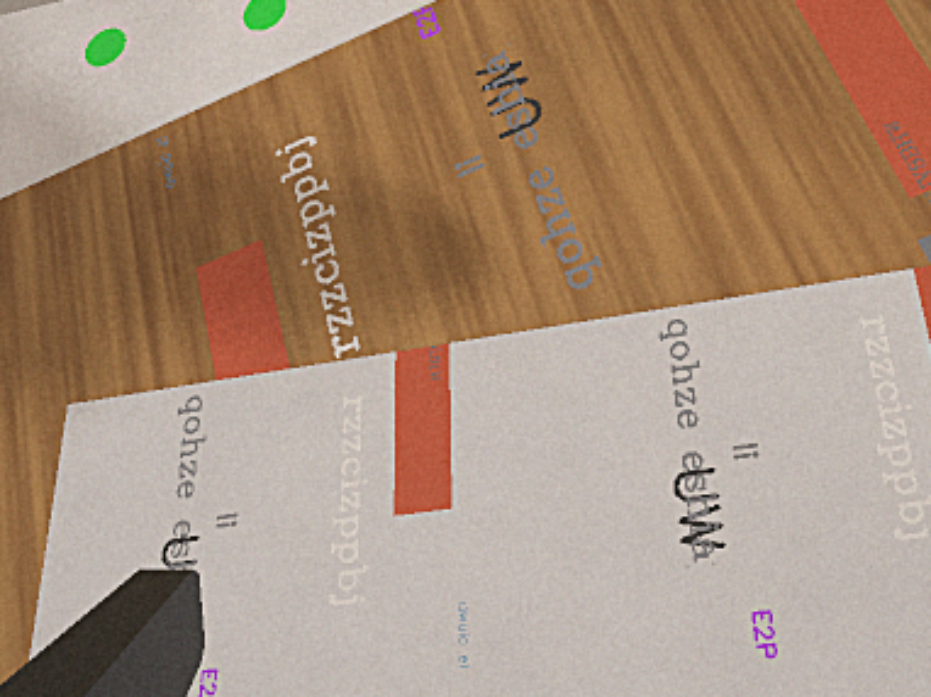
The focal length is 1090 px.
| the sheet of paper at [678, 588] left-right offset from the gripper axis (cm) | right: 2.1 |
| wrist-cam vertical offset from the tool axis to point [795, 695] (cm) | down: 7.3 |
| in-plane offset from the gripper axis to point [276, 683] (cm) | left: 6.8, down: 8.8 |
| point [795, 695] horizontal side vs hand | right |
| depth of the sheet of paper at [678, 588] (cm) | 23.1 |
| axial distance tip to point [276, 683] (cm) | 10.7 |
